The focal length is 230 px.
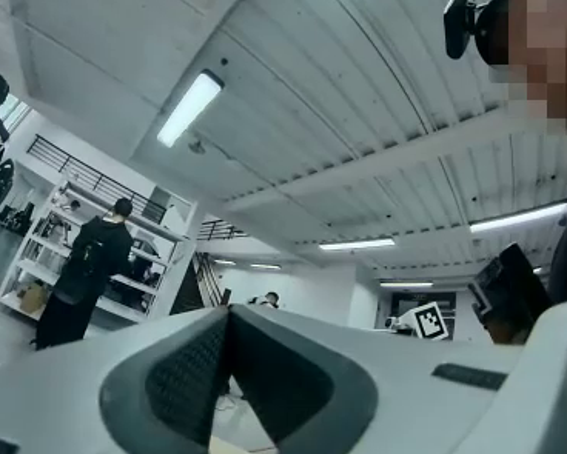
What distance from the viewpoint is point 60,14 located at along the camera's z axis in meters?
0.934

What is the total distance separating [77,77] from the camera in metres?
1.675

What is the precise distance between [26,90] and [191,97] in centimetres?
290.2

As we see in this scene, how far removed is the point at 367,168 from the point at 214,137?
5.629ft

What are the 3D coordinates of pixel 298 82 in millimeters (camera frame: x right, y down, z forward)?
(166, -1149, 1689)

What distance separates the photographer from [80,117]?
2385mm

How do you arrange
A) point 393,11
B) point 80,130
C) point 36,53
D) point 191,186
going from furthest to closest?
point 191,186 > point 80,130 > point 36,53 > point 393,11

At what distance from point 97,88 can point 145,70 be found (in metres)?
0.894

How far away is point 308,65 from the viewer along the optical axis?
1.532 meters

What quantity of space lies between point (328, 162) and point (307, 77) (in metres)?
1.101

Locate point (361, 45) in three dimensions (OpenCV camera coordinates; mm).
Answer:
(600, -1188, 1322)

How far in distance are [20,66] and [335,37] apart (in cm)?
352.8

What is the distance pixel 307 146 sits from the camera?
2.423 metres

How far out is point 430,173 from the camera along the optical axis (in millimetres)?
2419

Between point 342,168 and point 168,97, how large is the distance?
6.573 ft

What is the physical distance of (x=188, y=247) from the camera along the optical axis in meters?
3.435

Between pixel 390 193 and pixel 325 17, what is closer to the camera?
pixel 325 17

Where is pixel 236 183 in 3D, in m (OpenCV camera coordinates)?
(-0.706, -0.658, 3.488)

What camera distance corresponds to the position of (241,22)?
48.66 inches

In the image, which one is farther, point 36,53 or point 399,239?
point 399,239

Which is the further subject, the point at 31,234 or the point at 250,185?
the point at 250,185

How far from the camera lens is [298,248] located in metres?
4.935

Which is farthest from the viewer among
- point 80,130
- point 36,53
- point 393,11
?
point 80,130
